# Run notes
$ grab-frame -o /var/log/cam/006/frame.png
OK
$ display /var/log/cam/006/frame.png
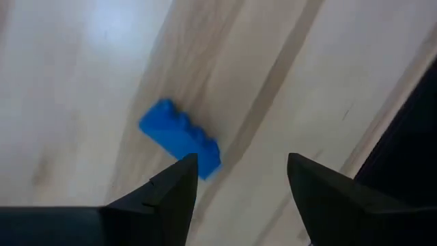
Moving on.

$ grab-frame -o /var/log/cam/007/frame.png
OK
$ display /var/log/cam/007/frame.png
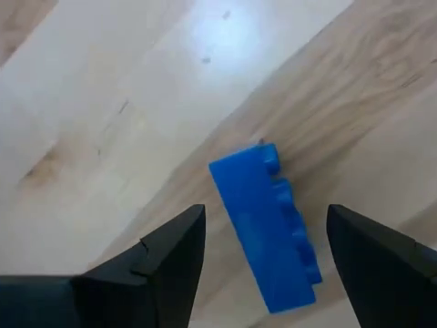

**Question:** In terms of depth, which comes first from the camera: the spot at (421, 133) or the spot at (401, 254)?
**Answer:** Should be the spot at (401, 254).

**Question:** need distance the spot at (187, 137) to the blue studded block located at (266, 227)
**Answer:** About 0.055 m.

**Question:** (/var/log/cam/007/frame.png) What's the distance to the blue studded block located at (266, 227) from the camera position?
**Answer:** Maybe 0.100 m.

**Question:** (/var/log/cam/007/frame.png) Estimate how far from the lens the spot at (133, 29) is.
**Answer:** Approximately 0.125 m.

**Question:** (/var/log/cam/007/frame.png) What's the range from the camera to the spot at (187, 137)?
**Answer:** 0.132 m from the camera.

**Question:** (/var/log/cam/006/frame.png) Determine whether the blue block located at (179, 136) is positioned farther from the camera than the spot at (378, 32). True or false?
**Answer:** false

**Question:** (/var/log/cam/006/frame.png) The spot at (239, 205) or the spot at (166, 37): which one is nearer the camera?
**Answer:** The spot at (166, 37) is closer to the camera.

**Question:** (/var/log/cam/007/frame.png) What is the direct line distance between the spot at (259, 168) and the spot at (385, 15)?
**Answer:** Somewhere around 0.079 m.

